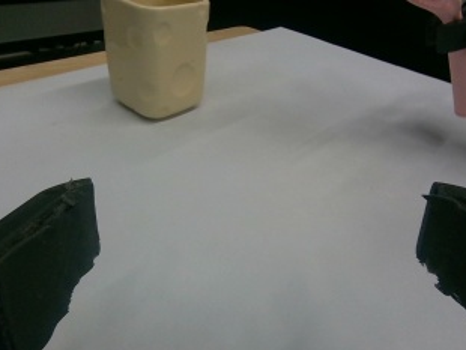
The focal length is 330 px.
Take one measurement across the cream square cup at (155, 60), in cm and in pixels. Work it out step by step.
Physical size ≈ 9.8 cm
Edge pixels: (107, 60), (205, 60)
Apparent size = 205 − 107 = 98 px
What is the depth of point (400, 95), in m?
0.47
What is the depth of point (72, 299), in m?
0.18
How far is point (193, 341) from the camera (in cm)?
17.2
